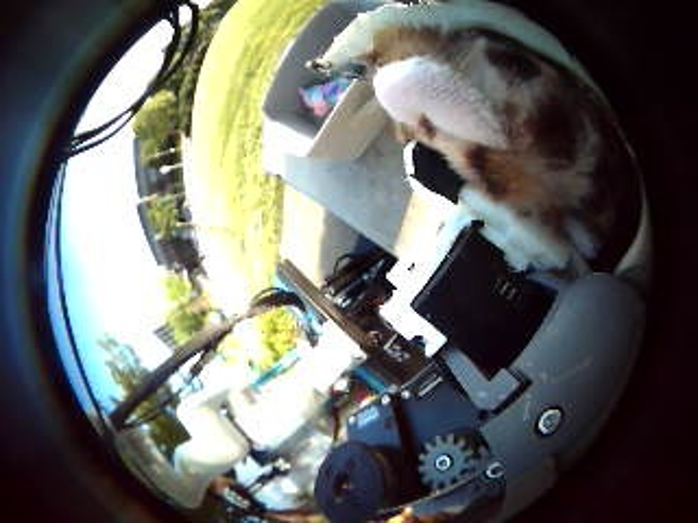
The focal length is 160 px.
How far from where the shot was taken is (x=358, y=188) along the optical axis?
423mm

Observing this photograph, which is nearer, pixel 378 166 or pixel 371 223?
pixel 378 166

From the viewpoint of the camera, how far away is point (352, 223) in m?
0.491

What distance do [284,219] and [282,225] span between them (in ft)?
0.371

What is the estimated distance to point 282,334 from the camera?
186.7 cm

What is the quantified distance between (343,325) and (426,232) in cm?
30.4

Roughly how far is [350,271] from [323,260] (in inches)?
43.21

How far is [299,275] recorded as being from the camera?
480 millimetres

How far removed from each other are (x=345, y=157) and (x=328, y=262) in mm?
1231

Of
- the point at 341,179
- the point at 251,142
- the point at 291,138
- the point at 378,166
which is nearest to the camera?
the point at 291,138

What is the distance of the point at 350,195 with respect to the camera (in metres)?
0.449

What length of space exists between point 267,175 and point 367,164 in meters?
1.689

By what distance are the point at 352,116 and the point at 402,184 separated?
0.179m

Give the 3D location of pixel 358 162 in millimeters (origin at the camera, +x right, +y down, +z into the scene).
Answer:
(26, -241, 388)

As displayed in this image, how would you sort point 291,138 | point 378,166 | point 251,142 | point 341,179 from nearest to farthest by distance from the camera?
point 291,138 < point 378,166 < point 341,179 < point 251,142

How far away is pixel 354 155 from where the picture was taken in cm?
36.4

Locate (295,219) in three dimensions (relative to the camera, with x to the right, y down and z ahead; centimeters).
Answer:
(-53.0, -38.5, 160.5)

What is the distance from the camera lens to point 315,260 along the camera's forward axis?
1.659m

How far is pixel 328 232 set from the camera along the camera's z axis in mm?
1374

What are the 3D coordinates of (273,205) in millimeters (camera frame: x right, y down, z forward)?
(-836, -577, 1727)

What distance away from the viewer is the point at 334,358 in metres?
0.405

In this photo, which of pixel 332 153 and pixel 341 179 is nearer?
pixel 332 153

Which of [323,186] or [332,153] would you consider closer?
[332,153]
